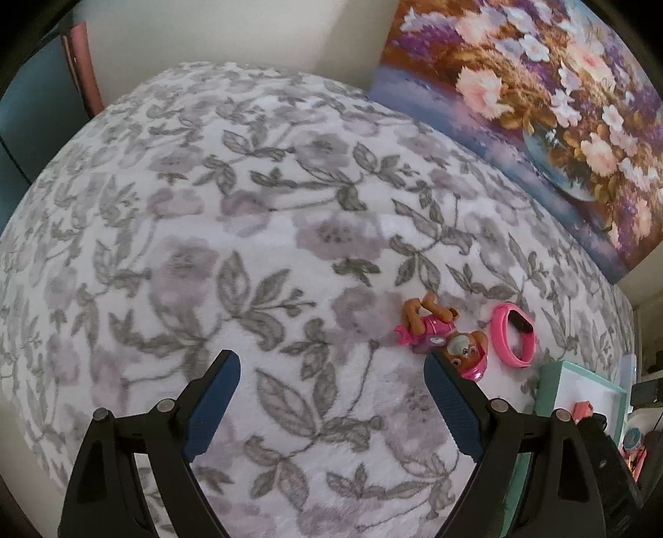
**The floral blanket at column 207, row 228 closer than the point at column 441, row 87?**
Yep

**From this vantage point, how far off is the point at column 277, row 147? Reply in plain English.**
Estimated at 243 mm.

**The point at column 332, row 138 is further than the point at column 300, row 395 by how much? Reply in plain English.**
Something like 99 mm.

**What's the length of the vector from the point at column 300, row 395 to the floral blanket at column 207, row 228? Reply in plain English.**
Estimated: 153 mm.

